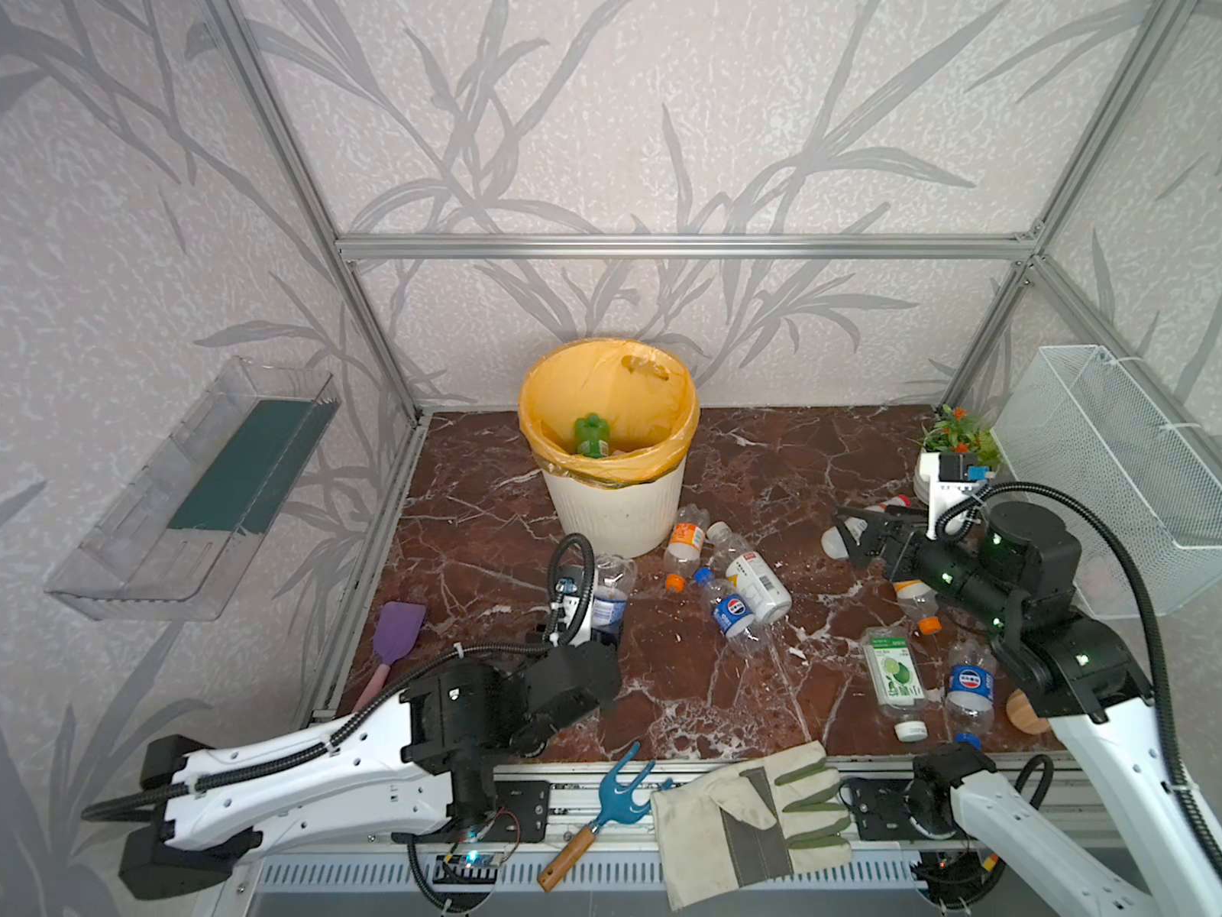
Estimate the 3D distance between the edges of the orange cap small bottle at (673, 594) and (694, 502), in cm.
17.6
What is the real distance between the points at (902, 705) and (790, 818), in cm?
22.3
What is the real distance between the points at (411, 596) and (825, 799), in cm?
71.3
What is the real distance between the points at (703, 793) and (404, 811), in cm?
37.7
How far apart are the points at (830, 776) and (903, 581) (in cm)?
34.3
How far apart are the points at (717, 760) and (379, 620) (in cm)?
57.3
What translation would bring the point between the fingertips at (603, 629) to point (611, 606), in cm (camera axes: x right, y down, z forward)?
1.3, -4.1, -4.6
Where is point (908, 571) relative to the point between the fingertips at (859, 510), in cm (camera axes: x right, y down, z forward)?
2.2, 5.8, -8.3
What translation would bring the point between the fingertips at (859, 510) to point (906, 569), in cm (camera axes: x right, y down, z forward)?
1.7, 5.5, -8.8
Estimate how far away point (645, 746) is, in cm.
80.6
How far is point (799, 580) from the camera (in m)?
0.973
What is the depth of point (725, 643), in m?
0.898
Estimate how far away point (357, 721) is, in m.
0.462
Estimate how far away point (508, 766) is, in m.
0.798
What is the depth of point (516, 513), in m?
1.058
